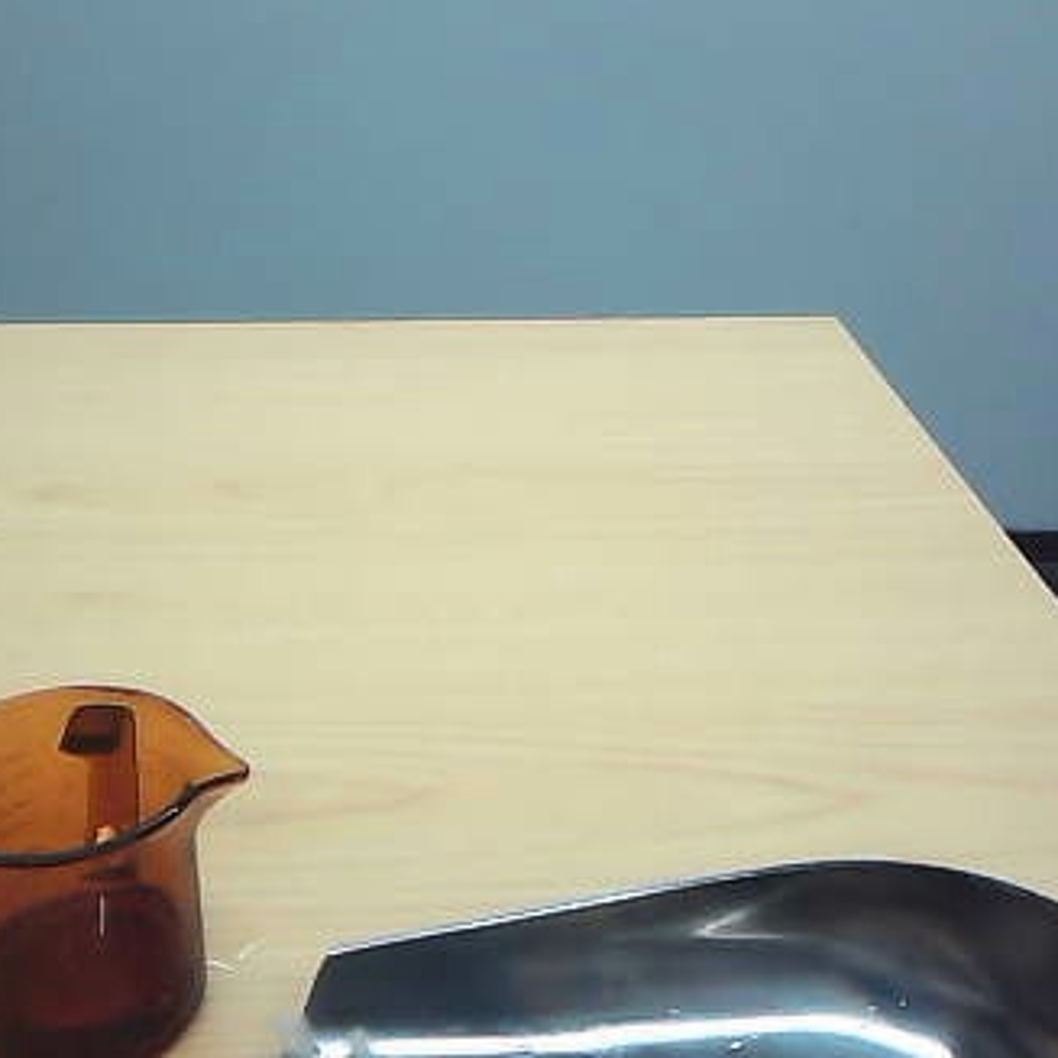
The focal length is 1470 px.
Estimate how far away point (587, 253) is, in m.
1.882
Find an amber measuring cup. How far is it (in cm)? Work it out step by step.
Pixel: (63, 804)
Edges: (24, 694), (167, 1045)
Span in the image = √((167 − 24)² + (1045 − 694)²) = 379 px
Actual span ≈ 7.9 cm
Depth = focal length × actual span / span in the image = 1470 × 7.9 / 379 = 30.6 cm
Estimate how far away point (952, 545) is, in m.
0.516
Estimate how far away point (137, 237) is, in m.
1.826
